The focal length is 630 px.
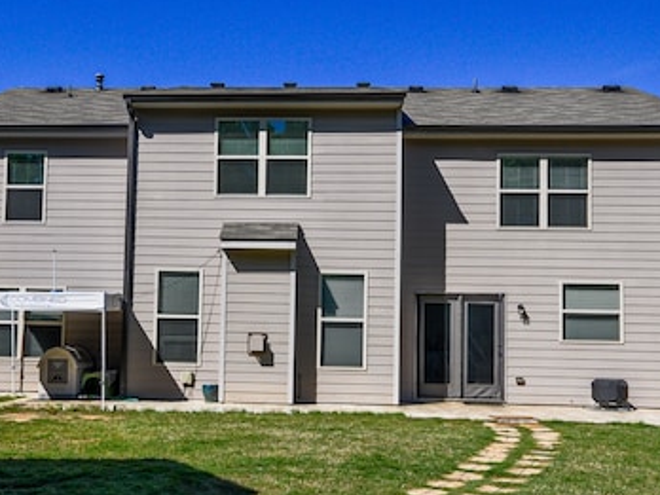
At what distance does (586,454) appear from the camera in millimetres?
6916

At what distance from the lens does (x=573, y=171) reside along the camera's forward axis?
12.1m

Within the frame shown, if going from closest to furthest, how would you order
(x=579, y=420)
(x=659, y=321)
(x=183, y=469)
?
(x=183, y=469) < (x=579, y=420) < (x=659, y=321)

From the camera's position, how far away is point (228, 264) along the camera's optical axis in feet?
35.1

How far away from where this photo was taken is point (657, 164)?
39.5 ft

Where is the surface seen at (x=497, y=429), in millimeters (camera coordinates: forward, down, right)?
(8549, 2440, 2212)

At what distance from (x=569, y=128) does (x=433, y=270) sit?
338cm

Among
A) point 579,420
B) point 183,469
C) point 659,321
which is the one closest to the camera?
point 183,469

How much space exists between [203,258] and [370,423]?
166 inches

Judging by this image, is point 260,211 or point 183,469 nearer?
point 183,469

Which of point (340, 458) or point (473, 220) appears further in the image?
point (473, 220)

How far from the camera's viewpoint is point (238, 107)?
11.1 metres

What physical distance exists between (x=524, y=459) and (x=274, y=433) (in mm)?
2817

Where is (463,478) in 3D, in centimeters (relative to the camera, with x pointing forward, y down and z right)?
(557, 204, 116)

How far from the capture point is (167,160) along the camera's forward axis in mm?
11117

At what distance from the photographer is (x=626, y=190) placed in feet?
39.4

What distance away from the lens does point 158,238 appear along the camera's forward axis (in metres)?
10.9

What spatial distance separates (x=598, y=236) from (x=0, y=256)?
10878mm

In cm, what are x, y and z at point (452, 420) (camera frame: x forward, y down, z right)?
(922, 251, 175)

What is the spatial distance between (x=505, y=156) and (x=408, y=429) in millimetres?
5942

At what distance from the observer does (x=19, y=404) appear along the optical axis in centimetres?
935

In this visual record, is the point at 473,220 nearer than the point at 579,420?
No

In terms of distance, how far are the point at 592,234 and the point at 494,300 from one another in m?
2.10
